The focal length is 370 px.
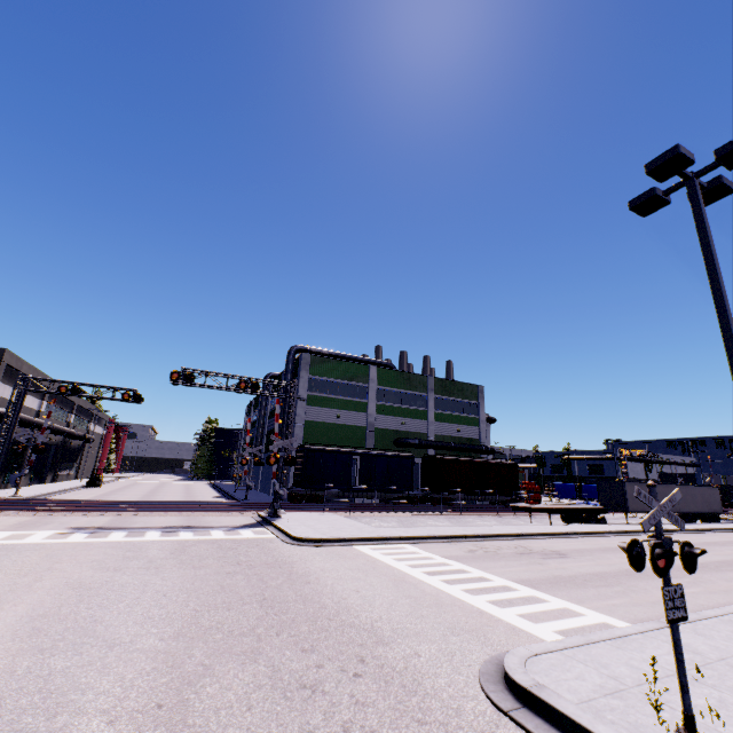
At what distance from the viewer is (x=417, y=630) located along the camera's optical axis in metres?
7.86

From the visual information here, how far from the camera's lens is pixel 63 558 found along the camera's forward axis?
12156 millimetres

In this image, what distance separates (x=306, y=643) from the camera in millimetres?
7031

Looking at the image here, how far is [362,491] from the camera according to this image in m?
33.0

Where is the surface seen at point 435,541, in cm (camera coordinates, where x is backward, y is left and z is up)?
(-1861, -352, -887)

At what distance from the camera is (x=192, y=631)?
7.27 meters

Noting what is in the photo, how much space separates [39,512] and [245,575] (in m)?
17.6

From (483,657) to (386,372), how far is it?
120 ft

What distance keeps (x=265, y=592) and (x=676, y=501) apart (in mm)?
9398

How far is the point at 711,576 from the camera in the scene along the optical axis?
46.6 feet

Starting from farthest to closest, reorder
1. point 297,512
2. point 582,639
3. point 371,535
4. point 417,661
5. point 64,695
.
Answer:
1. point 297,512
2. point 371,535
3. point 582,639
4. point 417,661
5. point 64,695

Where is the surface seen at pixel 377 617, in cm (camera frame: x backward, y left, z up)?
(-845, -25, -579)

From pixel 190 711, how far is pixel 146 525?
58.2 ft

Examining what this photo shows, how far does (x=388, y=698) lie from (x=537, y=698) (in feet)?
6.93

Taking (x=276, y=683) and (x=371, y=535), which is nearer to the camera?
(x=276, y=683)

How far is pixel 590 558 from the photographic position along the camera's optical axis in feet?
54.4

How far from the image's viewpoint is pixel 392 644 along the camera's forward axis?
7164mm

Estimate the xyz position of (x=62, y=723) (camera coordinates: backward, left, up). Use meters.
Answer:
(-4.57, 3.79, -4.45)

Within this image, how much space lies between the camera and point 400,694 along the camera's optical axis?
552 cm

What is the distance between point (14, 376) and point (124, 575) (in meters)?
31.1

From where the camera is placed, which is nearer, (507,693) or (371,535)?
(507,693)

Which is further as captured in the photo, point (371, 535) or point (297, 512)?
point (297, 512)

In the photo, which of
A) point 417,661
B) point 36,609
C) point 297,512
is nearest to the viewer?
point 417,661
